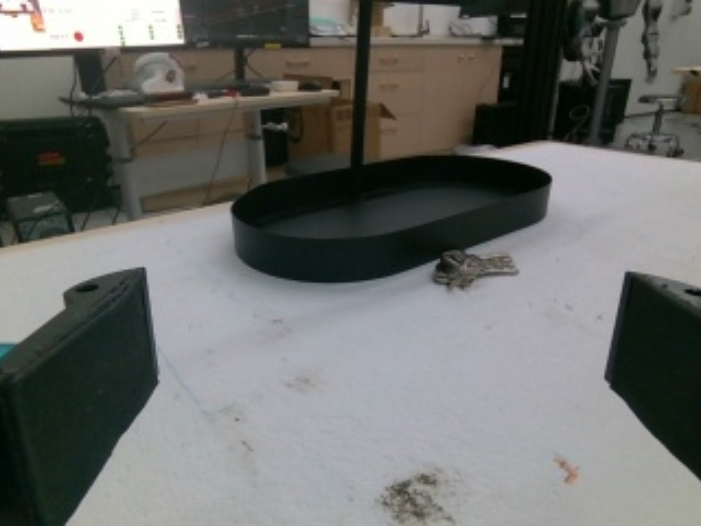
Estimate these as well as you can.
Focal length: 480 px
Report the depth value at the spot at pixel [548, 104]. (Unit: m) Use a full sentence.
The distance between the lens and the spot at pixel [548, 104] is 1.91 metres.
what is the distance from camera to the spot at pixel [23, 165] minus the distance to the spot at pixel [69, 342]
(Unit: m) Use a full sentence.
Depth-wise, the spot at pixel [23, 165] exceeds the spot at pixel [69, 342] by 2.11 metres.
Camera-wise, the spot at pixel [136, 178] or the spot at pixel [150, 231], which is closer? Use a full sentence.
Of the spot at pixel [150, 231] and the spot at pixel [136, 178], the one nearer the lens is the spot at pixel [150, 231].
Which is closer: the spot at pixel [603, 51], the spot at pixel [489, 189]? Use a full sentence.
Comparing the spot at pixel [603, 51] with the spot at pixel [489, 189], the nearer to the camera is the spot at pixel [489, 189].
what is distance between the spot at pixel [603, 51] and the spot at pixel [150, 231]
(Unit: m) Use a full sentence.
A string stretched from the spot at pixel [603, 51] to the spot at pixel [150, 231] would measure 4.02 metres.
